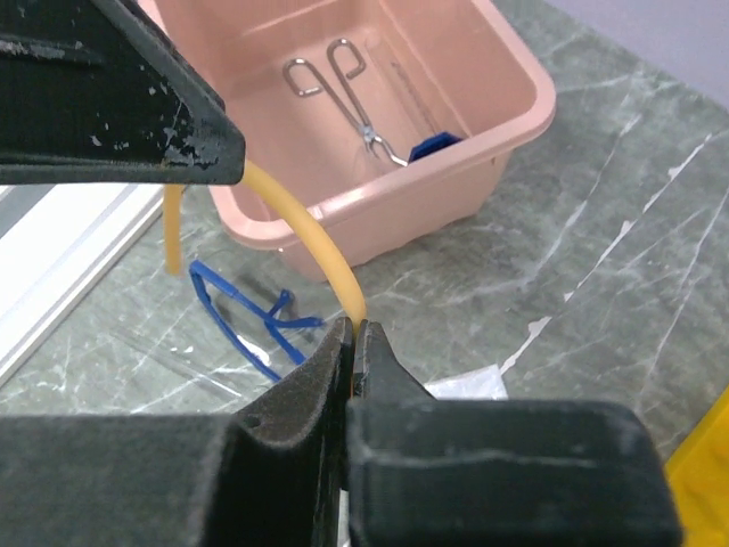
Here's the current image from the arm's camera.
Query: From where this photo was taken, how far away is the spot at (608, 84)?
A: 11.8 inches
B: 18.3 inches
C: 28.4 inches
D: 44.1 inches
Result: B: 18.3 inches
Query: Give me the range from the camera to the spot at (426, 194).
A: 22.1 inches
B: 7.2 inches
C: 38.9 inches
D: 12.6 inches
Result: D: 12.6 inches
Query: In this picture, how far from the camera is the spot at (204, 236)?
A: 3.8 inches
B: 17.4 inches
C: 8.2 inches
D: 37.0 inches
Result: B: 17.4 inches
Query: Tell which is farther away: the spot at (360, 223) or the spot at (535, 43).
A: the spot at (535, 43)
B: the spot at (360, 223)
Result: A: the spot at (535, 43)
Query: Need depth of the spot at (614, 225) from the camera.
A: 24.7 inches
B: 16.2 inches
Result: B: 16.2 inches
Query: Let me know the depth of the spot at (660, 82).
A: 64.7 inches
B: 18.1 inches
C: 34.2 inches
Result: B: 18.1 inches
